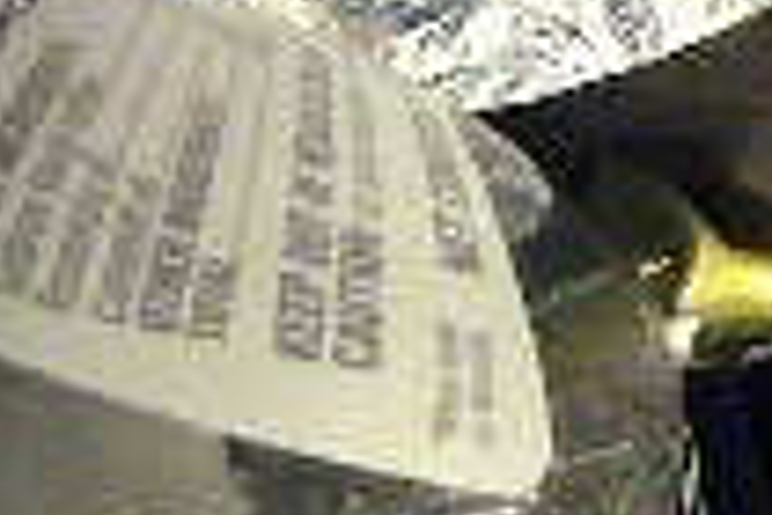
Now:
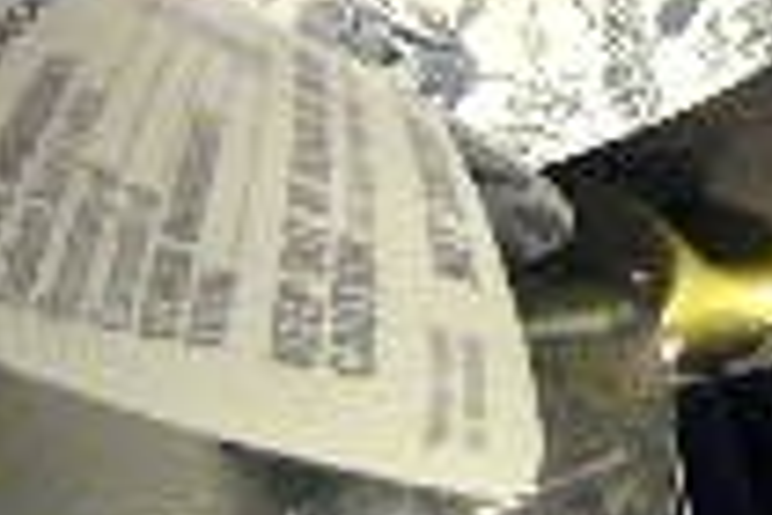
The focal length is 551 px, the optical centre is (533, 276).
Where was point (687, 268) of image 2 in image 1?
[705, 250]
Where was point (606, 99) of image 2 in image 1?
[607, 28]
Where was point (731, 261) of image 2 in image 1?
[752, 248]
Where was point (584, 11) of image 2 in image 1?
out of view
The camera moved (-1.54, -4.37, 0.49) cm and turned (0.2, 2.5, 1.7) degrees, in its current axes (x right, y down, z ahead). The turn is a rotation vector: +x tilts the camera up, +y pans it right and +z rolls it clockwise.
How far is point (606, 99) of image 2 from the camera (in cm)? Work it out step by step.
Match in image 1: (607, 28)
Lens distortion: too large to triangulate
Depth ≈ 29.9 cm
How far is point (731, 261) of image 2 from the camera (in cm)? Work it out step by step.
Match in image 1: (752, 248)
Lens distortion: too large to triangulate
Depth ≈ 135.3 cm
